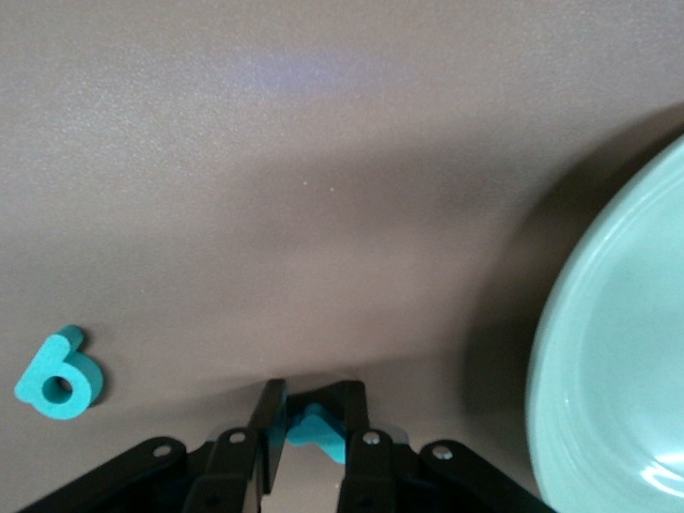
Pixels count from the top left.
Question: Work out how far pixel (283, 108) is from the camera's viewpoint.
Answer: 0.133 meters

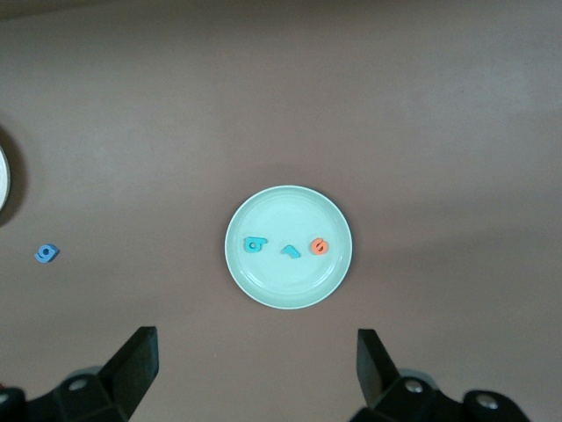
Question: Work out how far pixel (391, 327) is from the camera's viewpoint.
Answer: 0.573 meters

